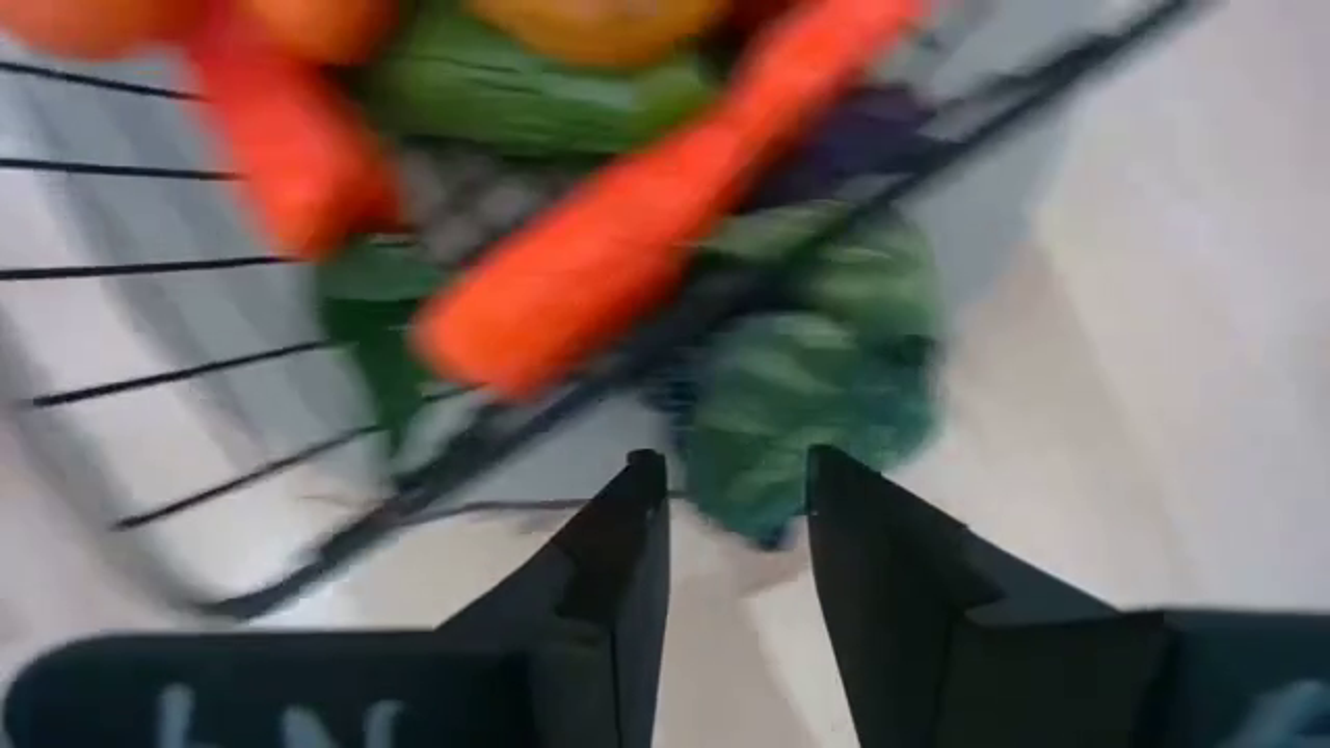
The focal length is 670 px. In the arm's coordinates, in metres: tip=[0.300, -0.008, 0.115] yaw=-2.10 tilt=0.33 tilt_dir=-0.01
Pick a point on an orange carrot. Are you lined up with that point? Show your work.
Orange carrot: at (298, 138)
Going straight down, the gripper lands at: (743, 440)
Gap right in the picture: about -0.115 m
Gap up in the picture: about 0.074 m
Picture right, in the arm's axes = (cos(yaw), sin(yaw)) = (cos(-2.10), sin(-2.10)) = (-0.505, -0.863)
Picture up, in the arm's axes = (-sin(yaw), cos(yaw)) = (0.863, -0.505)
Move = gap right * picture right + gap up * picture up = -0.115 * (-0.505, -0.863) + 0.074 * (0.863, -0.505) = (0.122, 0.062) m
New position = tip + move = (0.300, -0.008) + (0.122, 0.062) = (0.422, 0.054) m
Distance to move = sqrt(0.122^2 + 0.062^2) = 0.137 m
Lined up (within 0.02 m)? 0.137 >= 0.02, so no
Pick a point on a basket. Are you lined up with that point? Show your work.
Basket: at (177, 385)
Going straight down, the gripper lands at: (743, 440)
Gap right in the picture: about -0.225 m
Gap up in the picture: about 0.002 m
Picture right, in the arm's axes = (cos(yaw), sin(yaw)) = (cos(-2.10), sin(-2.10)) = (-0.505, -0.863)
Picture up, in the arm's axes = (-sin(yaw), cos(yaw)) = (0.863, -0.505)
Move = gap right * picture right + gap up * picture up = -0.225 * (-0.505, -0.863) + 0.002 * (0.863, -0.505) = (0.115, 0.193) m
New position = tip + move = (0.300, -0.008) + (0.115, 0.193) = (0.415, 0.185) m
Distance to move = sqrt(0.115^2 + 0.193^2) = 0.225 m
Lined up (within 0.02 m)? 0.225 >= 0.02, so no
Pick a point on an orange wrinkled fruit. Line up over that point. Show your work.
Orange wrinkled fruit: at (90, 30)
Going straight down, the gripper lands at: (743, 440)
Gap right in the picture: about -0.155 m
Gap up in the picture: about 0.096 m
Picture right, in the arm's axes = (cos(yaw), sin(yaw)) = (cos(-2.10), sin(-2.10)) = (-0.505, -0.863)
Picture up, in the arm's axes = (-sin(yaw), cos(yaw)) = (0.863, -0.505)
Move = gap right * picture right + gap up * picture up = -0.155 * (-0.505, -0.863) + 0.096 * (0.863, -0.505) = (0.161, 0.085) m
New position = tip + move = (0.300, -0.008) + (0.161, 0.085) = (0.461, 0.077) m
Distance to move = sqrt(0.161^2 + 0.085^2) = 0.182 m
Lined up before moving (within 0.02 m)? 0.182 >= 0.02, so no
